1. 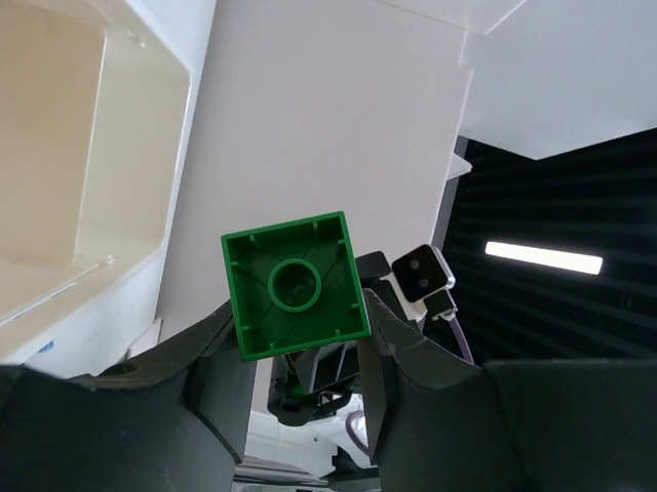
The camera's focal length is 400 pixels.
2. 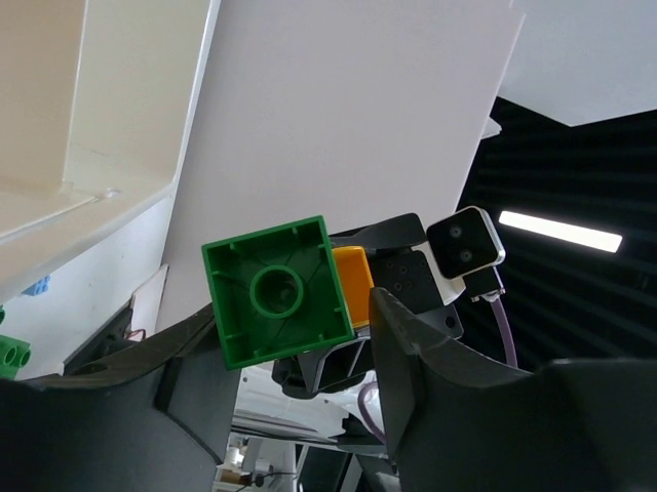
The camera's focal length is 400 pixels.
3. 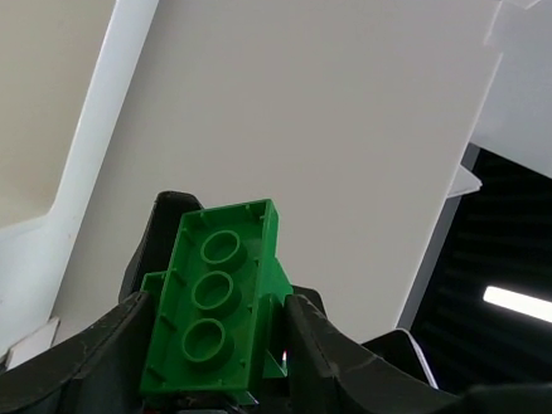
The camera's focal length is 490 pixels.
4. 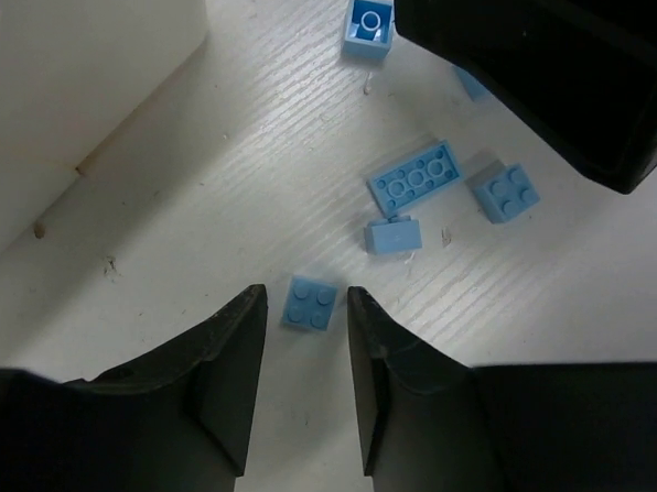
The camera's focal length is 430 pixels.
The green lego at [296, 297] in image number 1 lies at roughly 4.5 in from the camera.
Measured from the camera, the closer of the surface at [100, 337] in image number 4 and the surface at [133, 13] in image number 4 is the surface at [133, 13] in image number 4.
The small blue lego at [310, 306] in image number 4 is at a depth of 5.8 in.
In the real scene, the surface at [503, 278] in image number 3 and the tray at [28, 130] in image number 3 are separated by 142.1 in, point to point.
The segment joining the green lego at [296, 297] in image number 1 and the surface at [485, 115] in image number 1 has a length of 54.8 in.
